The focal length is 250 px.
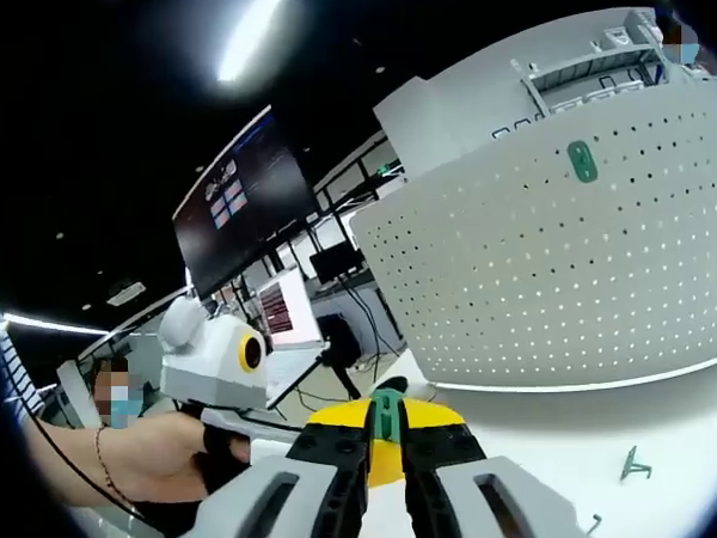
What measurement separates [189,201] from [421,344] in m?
0.846

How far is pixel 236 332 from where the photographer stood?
0.151 meters

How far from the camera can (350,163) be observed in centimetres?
409.7

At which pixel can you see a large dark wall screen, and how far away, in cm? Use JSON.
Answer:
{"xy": [241, 208], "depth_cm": 63.4}

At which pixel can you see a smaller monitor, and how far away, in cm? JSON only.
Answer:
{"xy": [337, 264], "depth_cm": 287.5}

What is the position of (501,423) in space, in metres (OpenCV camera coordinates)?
(0.211, 0.233, 0.283)

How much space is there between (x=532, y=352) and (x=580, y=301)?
109 millimetres

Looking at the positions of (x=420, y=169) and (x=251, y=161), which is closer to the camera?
(x=251, y=161)

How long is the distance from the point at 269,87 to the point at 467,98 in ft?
6.574

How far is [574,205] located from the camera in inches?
7.44

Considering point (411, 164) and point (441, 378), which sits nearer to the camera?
point (441, 378)

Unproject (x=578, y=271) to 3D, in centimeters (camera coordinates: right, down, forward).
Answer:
(25.0, 0.0, 20.8)

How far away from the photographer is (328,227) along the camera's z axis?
5.141 metres

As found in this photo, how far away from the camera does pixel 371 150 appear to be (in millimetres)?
3696

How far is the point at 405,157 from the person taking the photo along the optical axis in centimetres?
271.9

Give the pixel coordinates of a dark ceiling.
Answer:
(128, 130)

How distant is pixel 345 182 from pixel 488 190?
4.436 m

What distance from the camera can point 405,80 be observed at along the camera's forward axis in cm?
232.7

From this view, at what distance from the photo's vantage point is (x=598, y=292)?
7.64 inches

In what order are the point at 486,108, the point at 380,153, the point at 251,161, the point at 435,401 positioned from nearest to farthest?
1. the point at 435,401
2. the point at 251,161
3. the point at 486,108
4. the point at 380,153
